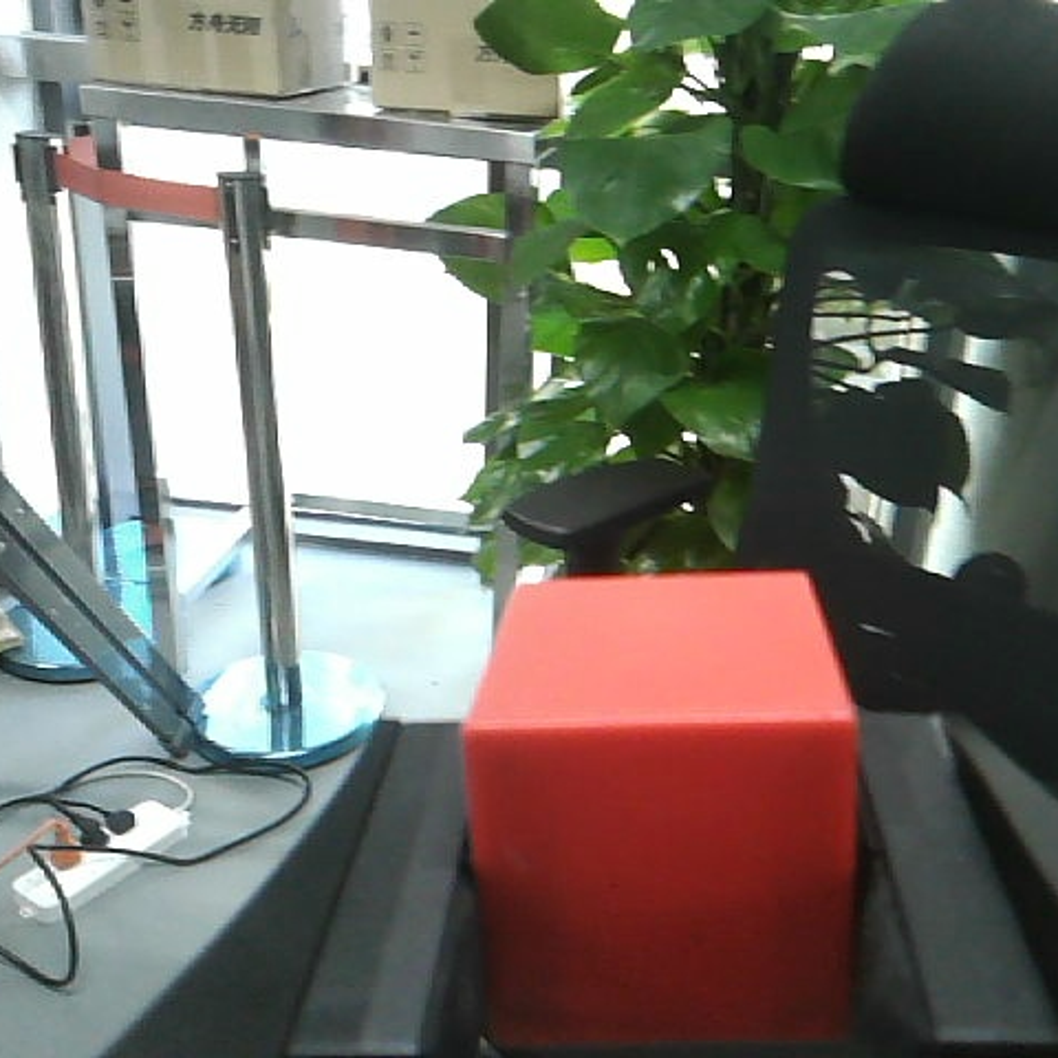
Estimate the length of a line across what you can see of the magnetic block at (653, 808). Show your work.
Physical span ~ 3.6 cm
Edges: (467, 811), (857, 805)
Span in pixels = sqrt((857 - 467)**2 + (811 - 805)**2) = 390 px
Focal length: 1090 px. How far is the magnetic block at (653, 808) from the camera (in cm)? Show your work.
Depth = focal length * physical span / span in pixels = 1090 * 3.6 / 390 = 10.1 cm
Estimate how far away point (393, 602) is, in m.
2.212
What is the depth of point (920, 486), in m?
1.037
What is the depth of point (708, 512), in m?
1.320
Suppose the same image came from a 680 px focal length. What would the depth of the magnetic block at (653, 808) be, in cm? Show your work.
Depth = focal length * physical span / span in pixels = 680 * 3.6 / 390 = 6.3 cm
